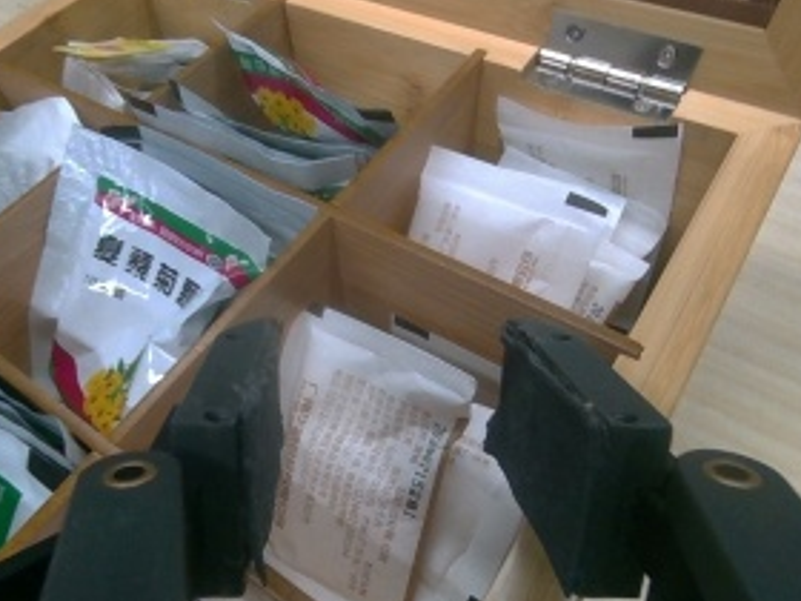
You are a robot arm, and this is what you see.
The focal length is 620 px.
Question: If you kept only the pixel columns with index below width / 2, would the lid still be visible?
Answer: no

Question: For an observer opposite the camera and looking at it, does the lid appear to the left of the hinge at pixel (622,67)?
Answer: yes

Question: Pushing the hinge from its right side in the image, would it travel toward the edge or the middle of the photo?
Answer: the middle

